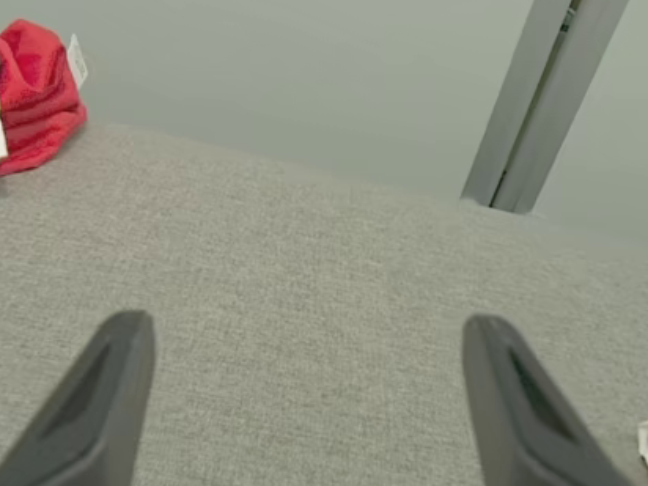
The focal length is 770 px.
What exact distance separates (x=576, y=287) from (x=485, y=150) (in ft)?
1.300

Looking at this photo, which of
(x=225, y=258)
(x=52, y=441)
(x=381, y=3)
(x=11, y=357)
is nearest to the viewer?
(x=52, y=441)

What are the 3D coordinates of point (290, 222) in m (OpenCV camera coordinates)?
(-0.017, -0.010, 0.377)

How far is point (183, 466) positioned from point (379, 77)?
1.837 feet

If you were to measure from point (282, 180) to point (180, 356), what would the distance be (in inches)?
6.99

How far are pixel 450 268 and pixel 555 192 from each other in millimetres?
450

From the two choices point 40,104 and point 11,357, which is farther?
point 40,104

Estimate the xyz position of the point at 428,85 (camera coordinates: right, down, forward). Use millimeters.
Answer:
(97, -147, 736)

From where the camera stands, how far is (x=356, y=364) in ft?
0.950

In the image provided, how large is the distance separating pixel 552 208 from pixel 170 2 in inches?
16.60

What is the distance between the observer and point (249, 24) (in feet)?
2.335

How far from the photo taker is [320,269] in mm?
341

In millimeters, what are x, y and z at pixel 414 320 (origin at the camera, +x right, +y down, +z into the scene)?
(38, 32, 324)

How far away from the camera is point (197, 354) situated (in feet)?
0.892

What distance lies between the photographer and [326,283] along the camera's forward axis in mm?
332

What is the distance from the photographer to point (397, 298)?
33.6 cm

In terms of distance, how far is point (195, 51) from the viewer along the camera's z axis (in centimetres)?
72.6

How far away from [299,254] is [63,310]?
0.113 metres

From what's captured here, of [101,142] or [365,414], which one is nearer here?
[365,414]

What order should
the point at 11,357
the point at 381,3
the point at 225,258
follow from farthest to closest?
the point at 381,3 → the point at 225,258 → the point at 11,357

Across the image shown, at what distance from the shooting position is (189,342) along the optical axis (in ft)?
0.909

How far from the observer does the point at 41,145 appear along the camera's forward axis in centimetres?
37.9

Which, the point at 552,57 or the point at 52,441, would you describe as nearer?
the point at 52,441
